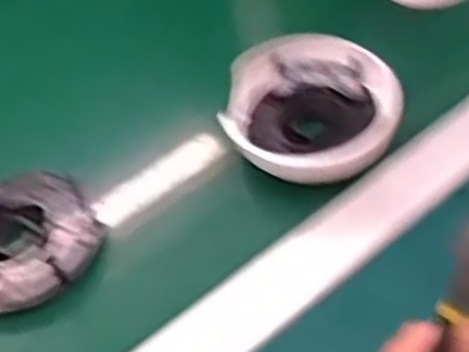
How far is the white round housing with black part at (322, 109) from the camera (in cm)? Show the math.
Edges: (218, 115), (403, 115)
Real size ≈ 13.0 cm
Apparent size = 403 - 218 = 185 px
Focal length ≈ 820 px
Distance = focal length * real size / apparent size = 820 * 13.0 / 185 = 57.6 cm
